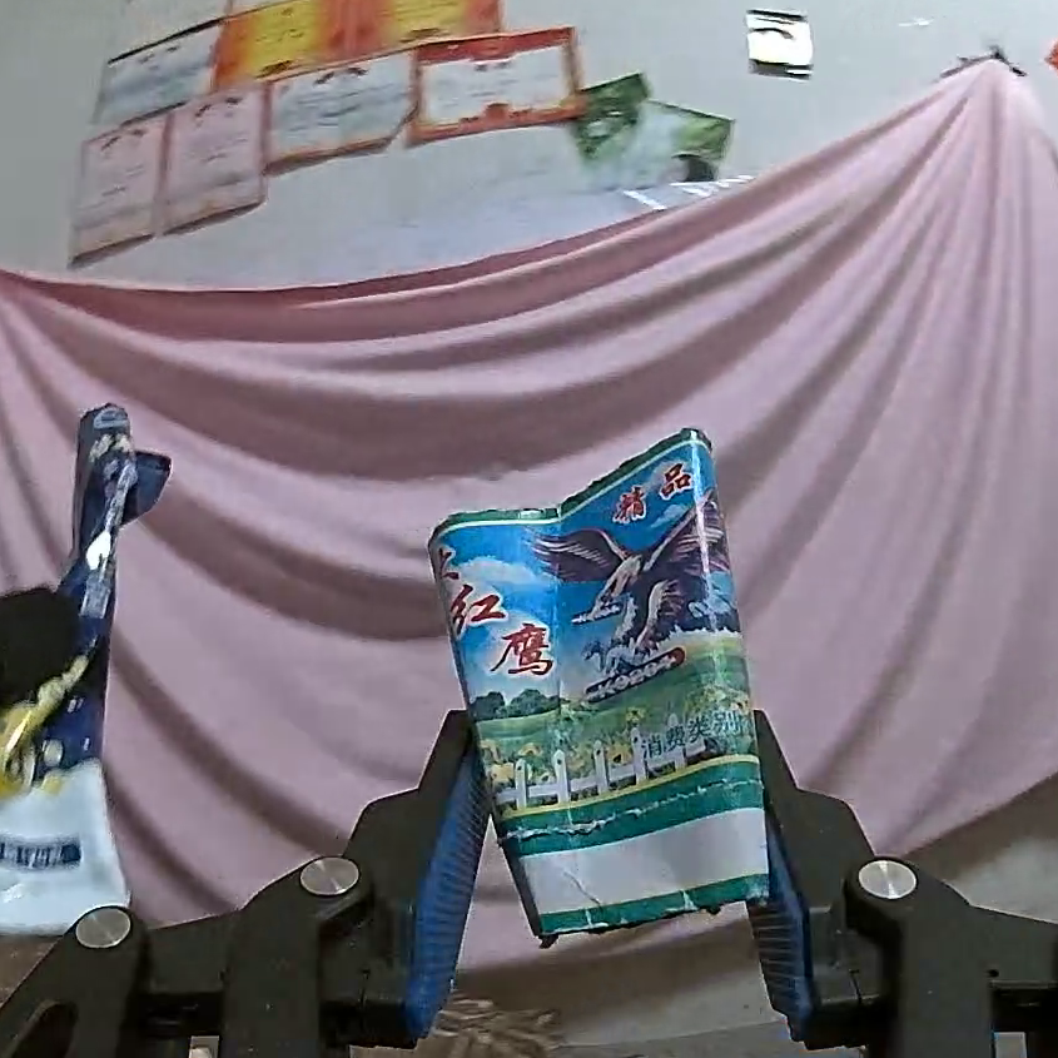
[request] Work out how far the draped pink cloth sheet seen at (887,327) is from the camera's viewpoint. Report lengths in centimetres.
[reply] Roughly 100.4cm.
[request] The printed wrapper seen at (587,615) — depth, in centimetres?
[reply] Approximately 10.5cm.
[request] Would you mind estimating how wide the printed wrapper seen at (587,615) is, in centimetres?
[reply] 3.7cm or so.
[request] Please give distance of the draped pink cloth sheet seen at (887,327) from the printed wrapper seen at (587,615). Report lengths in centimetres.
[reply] I'd say 103.6cm.
